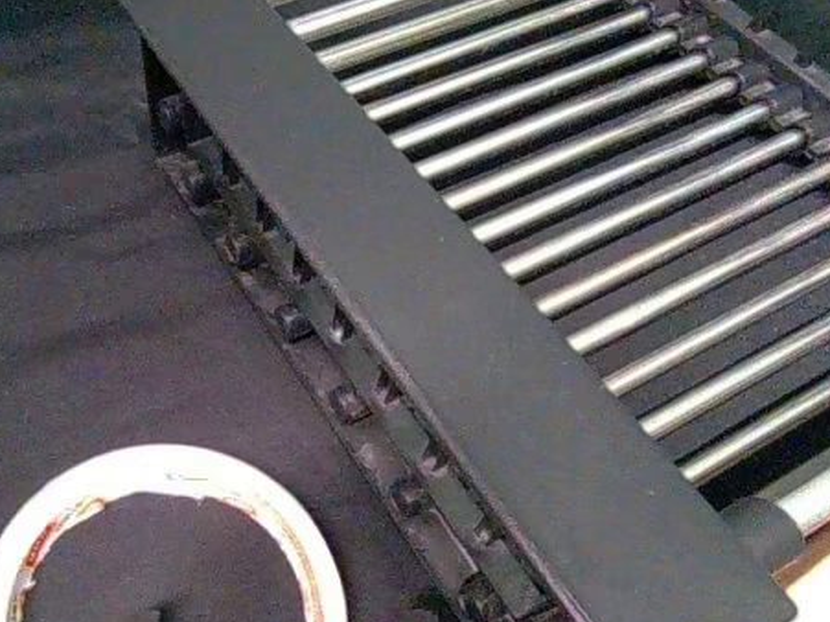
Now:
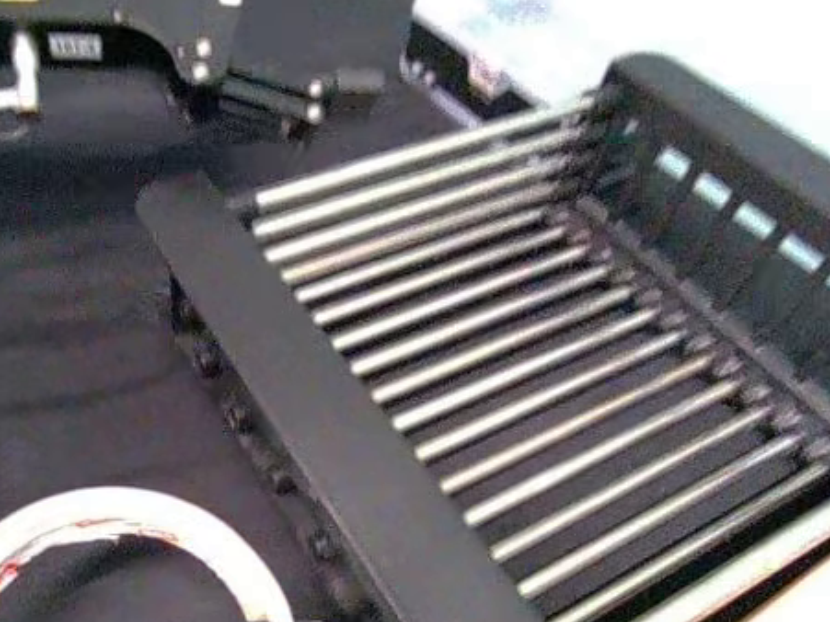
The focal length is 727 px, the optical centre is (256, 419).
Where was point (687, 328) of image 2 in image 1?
[810, 126]
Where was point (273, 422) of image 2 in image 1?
[277, 210]
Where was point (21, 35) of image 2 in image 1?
out of view
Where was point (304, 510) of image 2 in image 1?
[325, 360]
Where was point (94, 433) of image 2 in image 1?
[56, 276]
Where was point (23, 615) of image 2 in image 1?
out of view
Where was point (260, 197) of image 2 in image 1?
out of view
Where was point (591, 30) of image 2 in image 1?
out of view
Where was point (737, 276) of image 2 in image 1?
out of view
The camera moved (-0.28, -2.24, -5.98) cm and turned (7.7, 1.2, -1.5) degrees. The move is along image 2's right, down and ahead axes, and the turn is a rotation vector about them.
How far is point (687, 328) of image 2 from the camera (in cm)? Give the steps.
Same point in image 1: (810, 126)
Lens distortion: small
Without the rotation = (810, 126) rotated by (-7.7, -1.2, 1.5) degrees = (770, 251)
Disparity in x = 770 − 687 = 83 px
Pixels from centre = 770 − 256 = 514 px
Depth = (focal length × move right − pixels from centre × move ahead) / disparity = (727 × (-0.28) − 514 × (-5.98)) / 83 = (-203.56 − (-3073.72)) / 83 = 2870.16 / 83 = 34.6 cm
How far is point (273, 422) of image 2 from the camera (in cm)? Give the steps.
Same point in image 1: (277, 210)
Lens distortion: small
Without the rotation = (277, 210) rotated by (-7.7, -1.2, 1.5) degrees = (265, 313)
Disparity in y = 313 − 422 = -109 px
Pixels from centre = 313 − 419 = -106 px
Depth = (focal length × move down − pixels from centre × move ahead) / disparity = (727 × (-2.24) − (-106) × (-5.98)) / (-109) = (-1628.48 − 633.88) / (-109) = -2262.36 / (-109) = 20.8 cm
